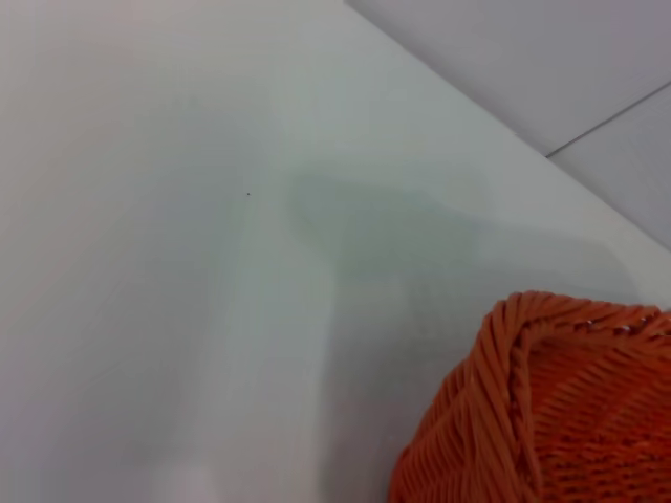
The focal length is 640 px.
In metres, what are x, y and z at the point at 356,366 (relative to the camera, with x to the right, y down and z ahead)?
(0.012, 0.045, 0.259)

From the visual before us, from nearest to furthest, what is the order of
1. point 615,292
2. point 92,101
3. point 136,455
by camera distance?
point 136,455
point 92,101
point 615,292

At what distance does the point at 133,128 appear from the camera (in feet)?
0.777

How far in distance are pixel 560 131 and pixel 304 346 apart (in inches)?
10.12

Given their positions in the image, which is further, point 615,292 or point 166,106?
point 615,292

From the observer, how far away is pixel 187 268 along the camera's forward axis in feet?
0.746

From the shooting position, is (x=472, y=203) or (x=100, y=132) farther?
(x=472, y=203)

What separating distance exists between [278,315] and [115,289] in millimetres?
62

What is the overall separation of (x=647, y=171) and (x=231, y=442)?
346 mm

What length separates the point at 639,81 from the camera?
1.219 ft

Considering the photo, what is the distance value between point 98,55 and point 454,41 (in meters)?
0.219

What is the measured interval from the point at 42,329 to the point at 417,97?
244 mm

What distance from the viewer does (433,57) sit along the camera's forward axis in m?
0.390

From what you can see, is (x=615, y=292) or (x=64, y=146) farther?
(x=615, y=292)

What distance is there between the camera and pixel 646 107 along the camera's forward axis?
1.266 ft

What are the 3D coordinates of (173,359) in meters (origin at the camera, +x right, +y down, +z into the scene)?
(-0.051, 0.035, 0.211)

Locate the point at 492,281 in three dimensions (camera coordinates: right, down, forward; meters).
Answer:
(0.086, 0.014, 0.338)

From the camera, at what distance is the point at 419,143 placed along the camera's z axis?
13.57 inches

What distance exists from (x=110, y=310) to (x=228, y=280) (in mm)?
46

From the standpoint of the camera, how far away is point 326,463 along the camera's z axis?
0.763ft

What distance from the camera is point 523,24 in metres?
0.364

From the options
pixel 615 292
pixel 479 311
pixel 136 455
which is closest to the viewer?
pixel 136 455

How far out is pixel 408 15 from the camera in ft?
1.234
